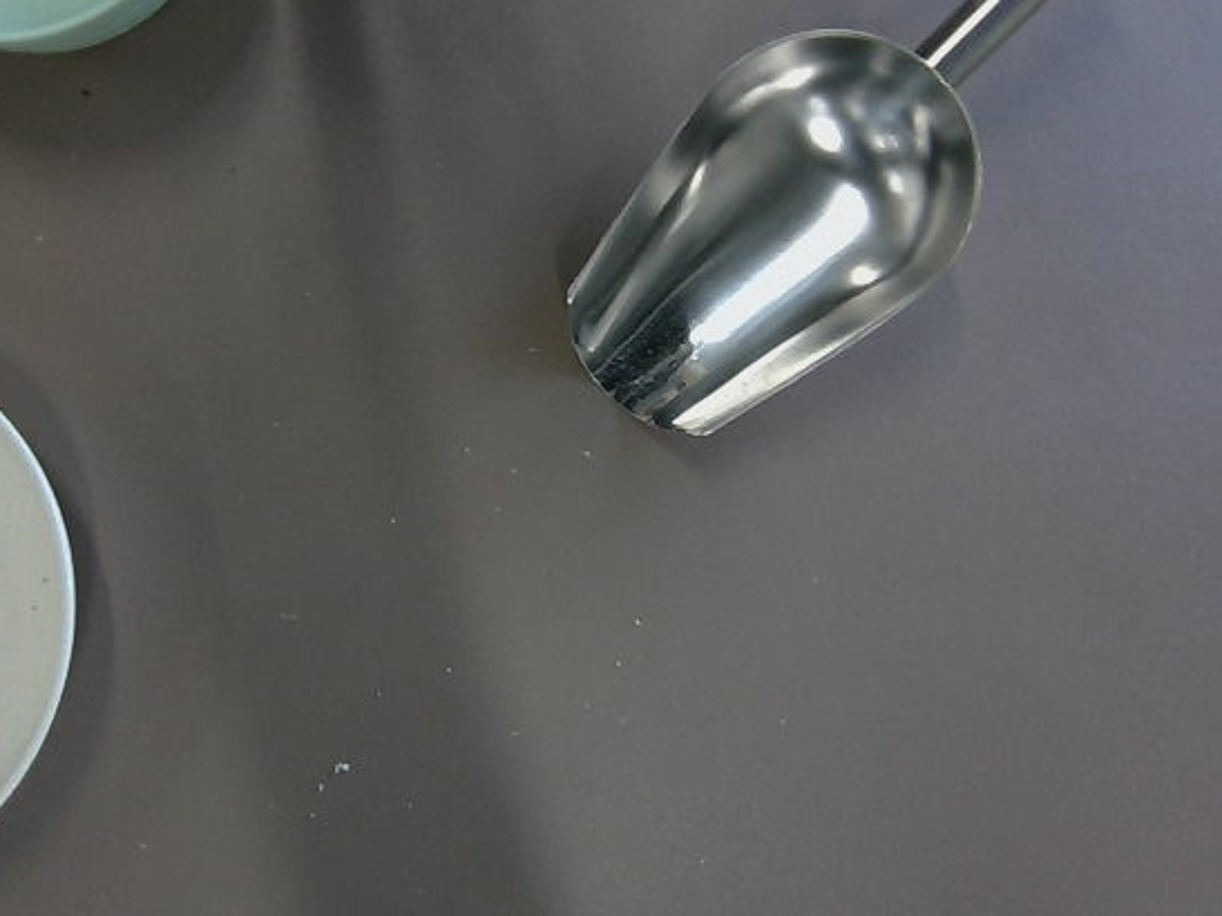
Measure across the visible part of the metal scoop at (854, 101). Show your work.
Physical size ≈ 8.3 cm
Opposite edges: (776, 40), (978, 199)
Size in pixels = √((978 − 776)² + (199 − 40)²) = 257 px
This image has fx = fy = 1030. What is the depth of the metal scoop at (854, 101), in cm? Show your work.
Depth = focal length × physical size / size in pixels = 1030 × 8.3 / 257 = 33.3 cm
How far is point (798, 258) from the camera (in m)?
0.350
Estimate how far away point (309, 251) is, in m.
0.387
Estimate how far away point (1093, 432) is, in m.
0.367
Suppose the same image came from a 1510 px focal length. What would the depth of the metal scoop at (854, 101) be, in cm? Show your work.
Depth = focal length × physical size / size in pixels = 1510 × 8.3 / 257 = 48.8 cm
